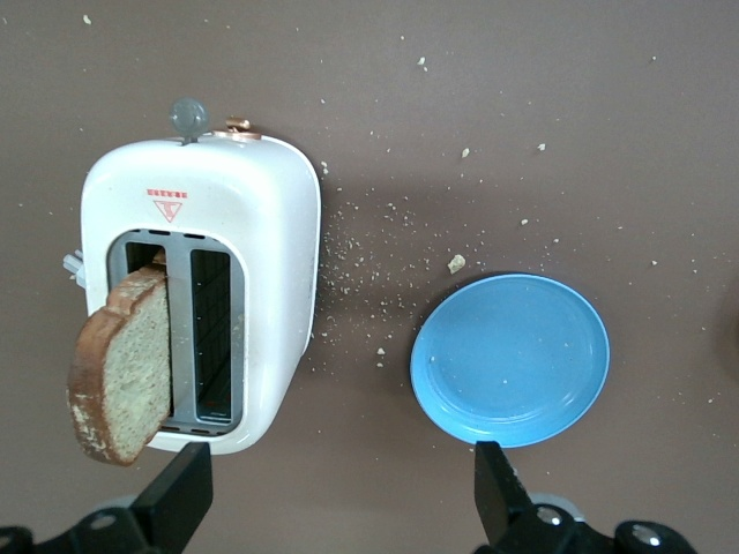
farthest of point [584, 534] and point [492, 157] ... Point [492, 157].
depth of point [598, 126] ... 39.4 centimeters.
extra depth of point [607, 336] over point [216, 342] ... 13.5 centimeters.
